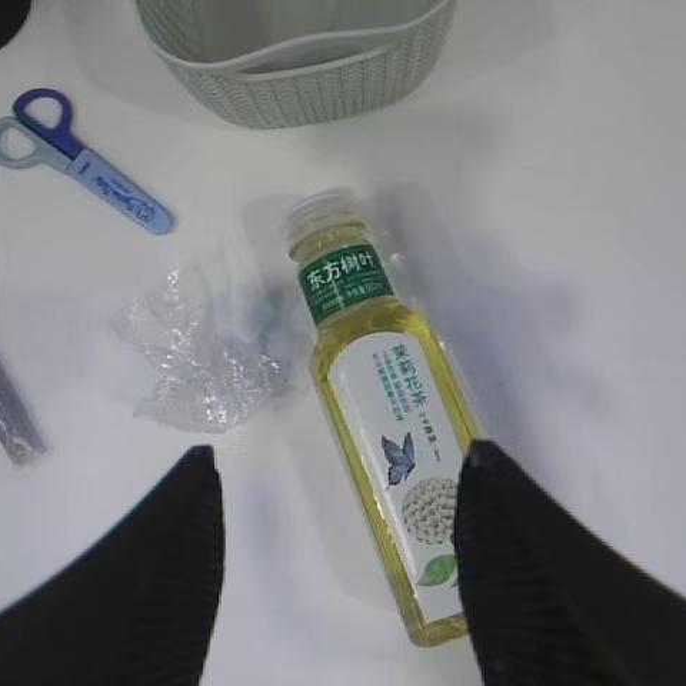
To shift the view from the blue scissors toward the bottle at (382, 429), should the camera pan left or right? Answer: Right.
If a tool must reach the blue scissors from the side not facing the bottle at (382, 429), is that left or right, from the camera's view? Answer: Left.
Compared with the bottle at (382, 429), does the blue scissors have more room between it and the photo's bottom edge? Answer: Yes.
